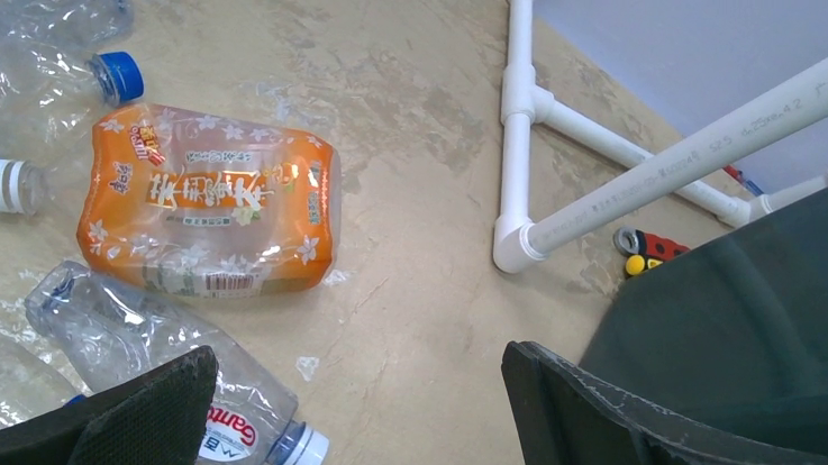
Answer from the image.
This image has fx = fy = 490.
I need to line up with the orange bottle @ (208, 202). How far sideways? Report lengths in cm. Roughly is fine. Estimate: 10 cm left.
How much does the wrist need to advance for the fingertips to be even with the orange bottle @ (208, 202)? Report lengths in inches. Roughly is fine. 5 in forward.
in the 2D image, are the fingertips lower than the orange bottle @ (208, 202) Yes.
